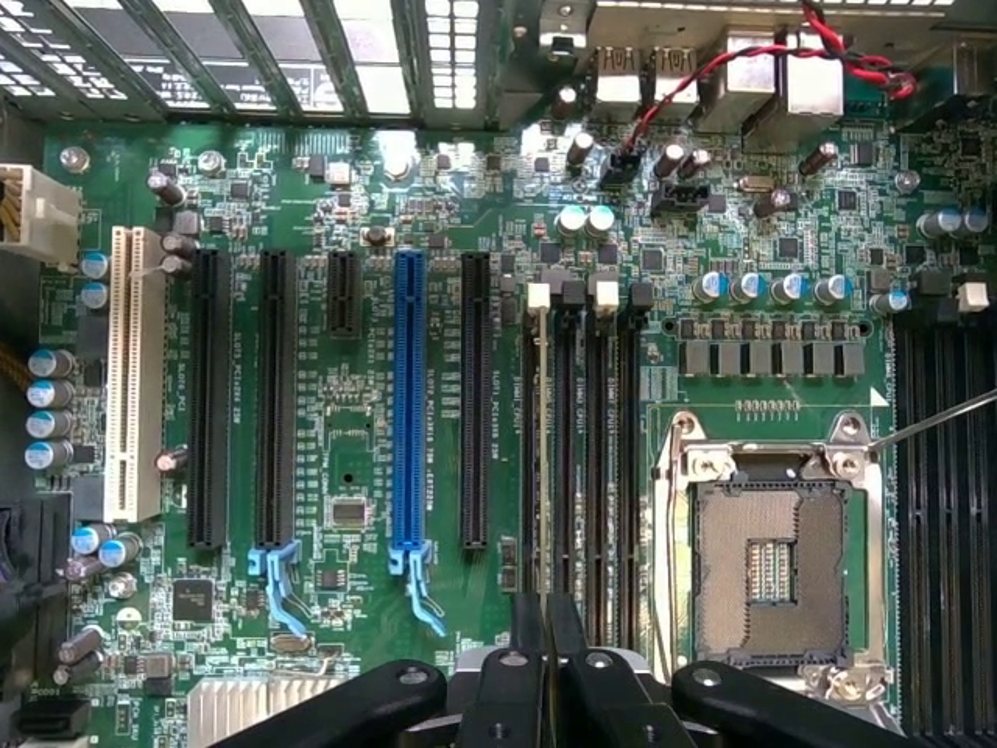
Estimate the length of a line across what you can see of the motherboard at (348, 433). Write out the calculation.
Actual size ≈ 26.9 cm
Opposite edges: (39, 437), (891, 427)
Size in pixels = √((891 − 39)² + (437 − 427)²) = 852 px
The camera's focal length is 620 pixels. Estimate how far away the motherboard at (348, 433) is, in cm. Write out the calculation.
Distance from the camera = focal length × actual size ÷ size in pixels = 620 × 26.9 ÷ 852 = 19.6 cm
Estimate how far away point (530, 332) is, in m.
0.196
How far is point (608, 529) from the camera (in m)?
0.195
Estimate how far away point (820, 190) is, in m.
0.205
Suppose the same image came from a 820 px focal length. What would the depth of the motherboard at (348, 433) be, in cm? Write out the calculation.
Distance from the camera = focal length × actual size ÷ size in pixels = 820 × 26.9 ÷ 852 = 25.9 cm
